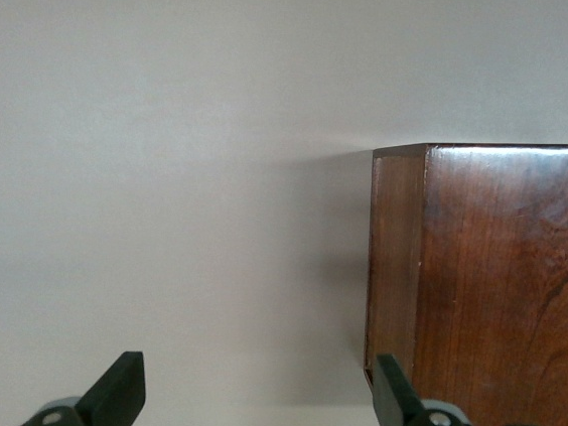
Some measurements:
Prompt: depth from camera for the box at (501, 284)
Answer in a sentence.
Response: The camera is 38.0 cm from the box at (501, 284).

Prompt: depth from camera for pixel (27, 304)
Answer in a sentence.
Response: The camera is 59.5 cm from pixel (27, 304).

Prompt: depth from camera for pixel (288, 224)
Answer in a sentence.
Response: The camera is 58.4 cm from pixel (288, 224).

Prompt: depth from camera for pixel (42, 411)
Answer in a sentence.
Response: The camera is 10.6 cm from pixel (42, 411).

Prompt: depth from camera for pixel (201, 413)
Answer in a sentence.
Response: The camera is 62.0 cm from pixel (201, 413).

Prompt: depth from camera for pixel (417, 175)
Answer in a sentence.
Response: The camera is 39.0 cm from pixel (417, 175).

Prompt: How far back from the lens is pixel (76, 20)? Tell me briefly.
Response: Looks like 54.7 cm.

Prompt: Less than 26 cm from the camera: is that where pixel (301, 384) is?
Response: nope

